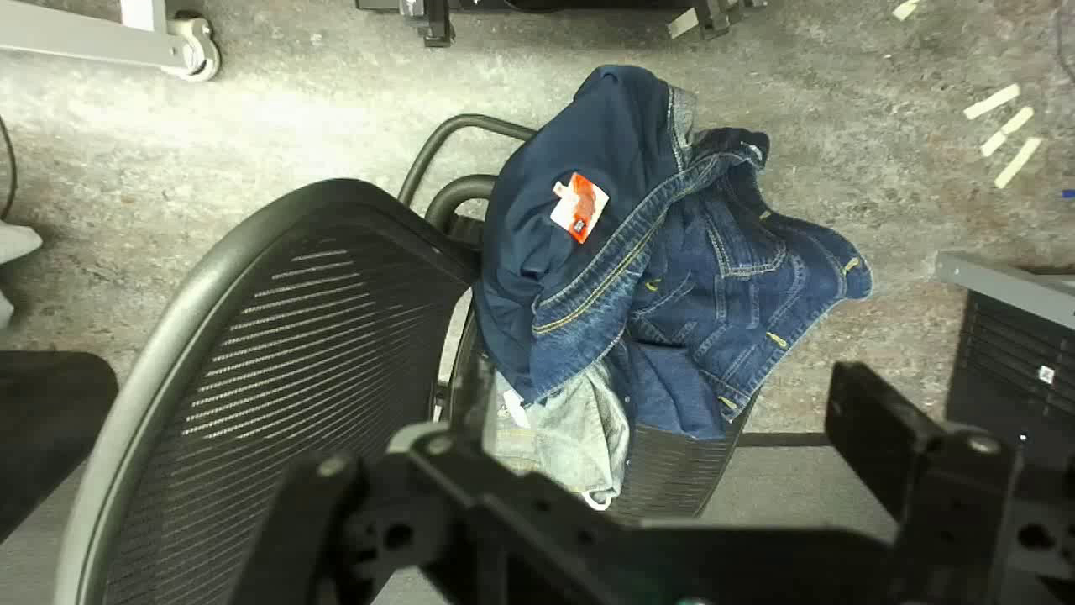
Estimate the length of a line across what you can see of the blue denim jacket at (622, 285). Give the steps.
Actual size: about 36.0 cm
Edges: (515, 389), (768, 146)
Size in pixels = sqrt((768 - 515)^2 + (389 - 146)^2) = 351 px
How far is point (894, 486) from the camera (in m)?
0.13
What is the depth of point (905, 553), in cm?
7.9
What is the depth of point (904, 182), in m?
1.17
